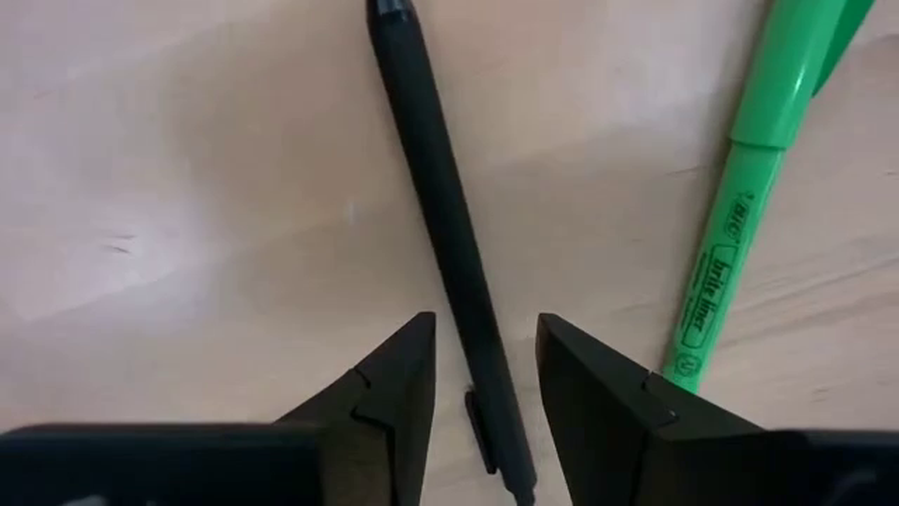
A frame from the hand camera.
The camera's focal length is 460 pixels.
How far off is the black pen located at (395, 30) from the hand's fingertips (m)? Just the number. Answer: 0.070
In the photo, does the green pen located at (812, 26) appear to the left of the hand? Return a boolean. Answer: false
